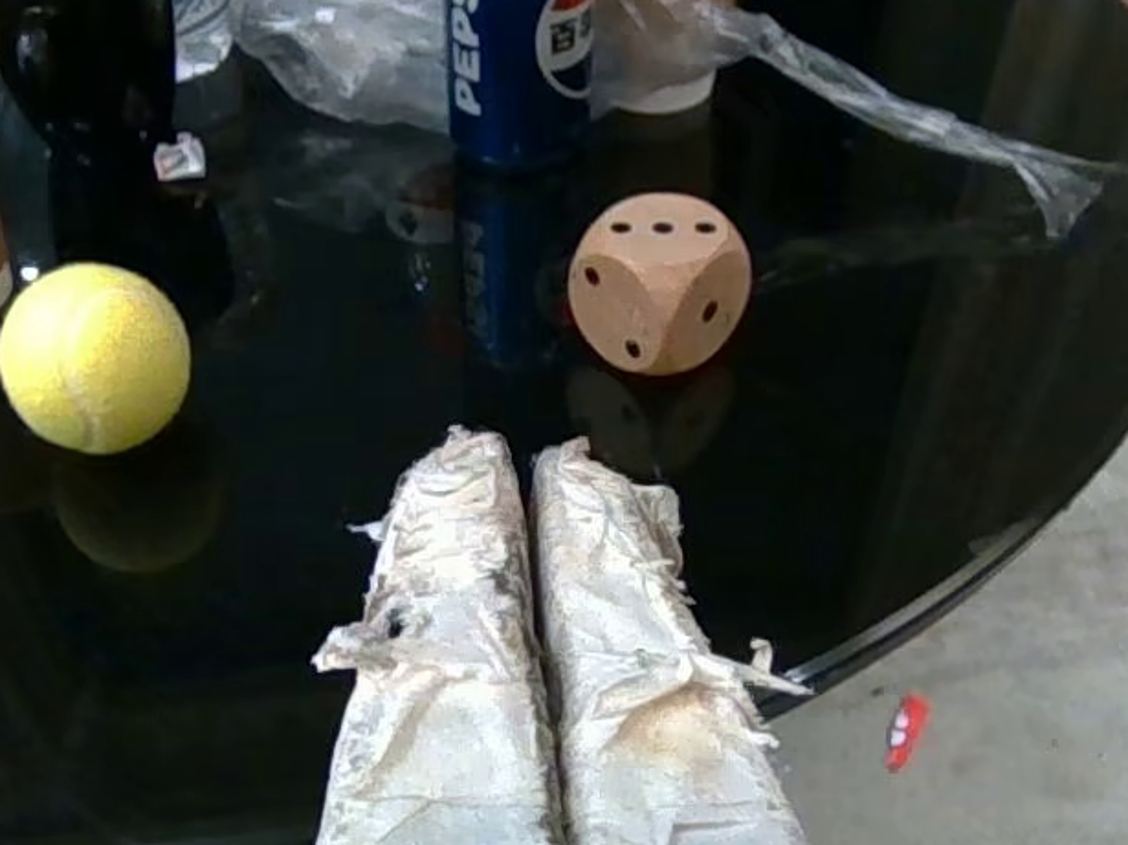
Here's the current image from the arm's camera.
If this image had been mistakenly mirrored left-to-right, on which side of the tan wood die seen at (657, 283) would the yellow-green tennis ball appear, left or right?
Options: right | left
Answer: right
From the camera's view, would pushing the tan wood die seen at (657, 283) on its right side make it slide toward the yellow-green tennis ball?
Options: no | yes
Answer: yes
